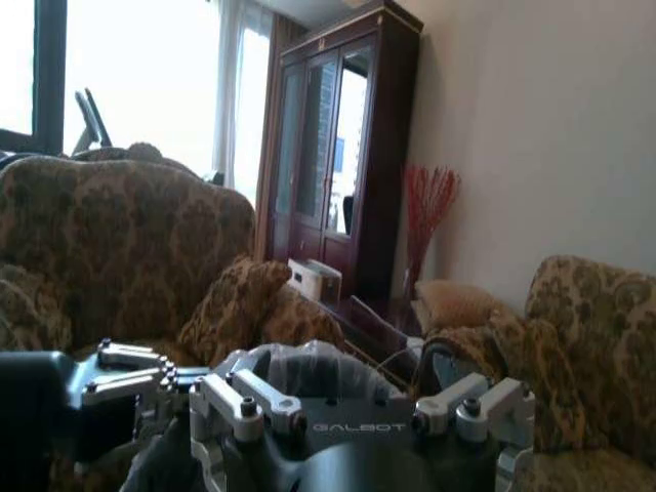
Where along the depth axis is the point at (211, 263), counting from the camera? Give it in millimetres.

It's about 1600mm away.

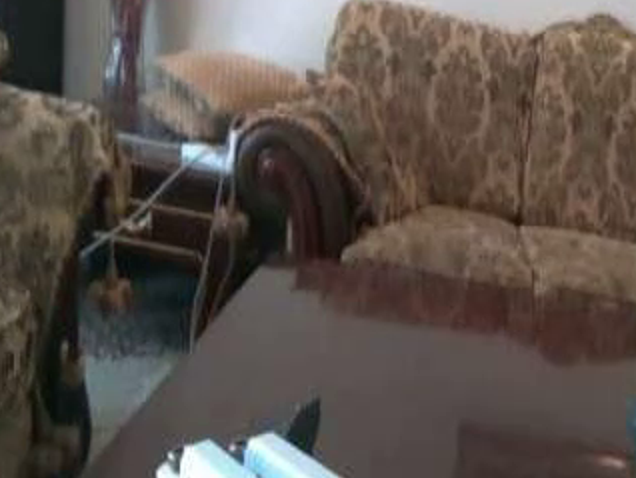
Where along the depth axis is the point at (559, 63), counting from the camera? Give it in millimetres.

It's about 2272mm away.

